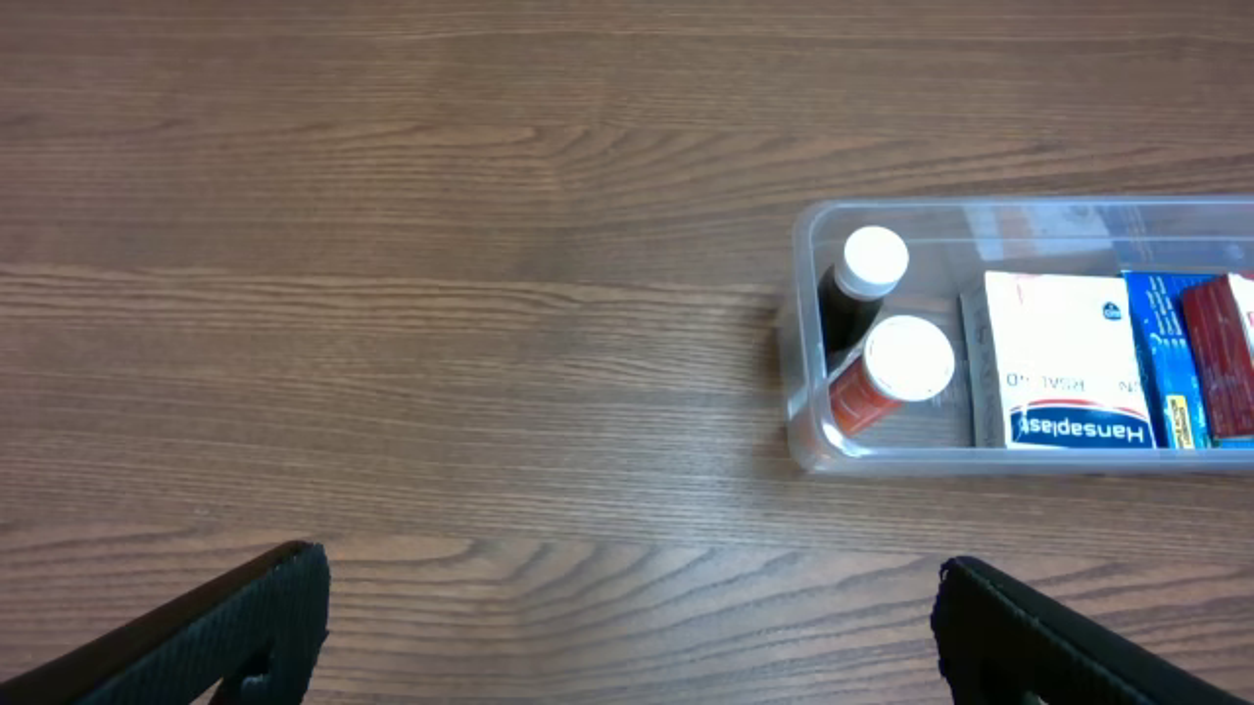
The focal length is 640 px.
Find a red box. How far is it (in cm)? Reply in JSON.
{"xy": [1221, 300], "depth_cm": 33.8}
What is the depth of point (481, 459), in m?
0.374
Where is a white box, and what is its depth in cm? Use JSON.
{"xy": [1047, 322], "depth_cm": 35.6}
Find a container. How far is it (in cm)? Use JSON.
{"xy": [1039, 235], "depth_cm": 34.2}
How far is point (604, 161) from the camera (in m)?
0.443
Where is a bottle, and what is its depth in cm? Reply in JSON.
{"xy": [859, 281], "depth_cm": 28.8}
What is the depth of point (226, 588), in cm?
7.5
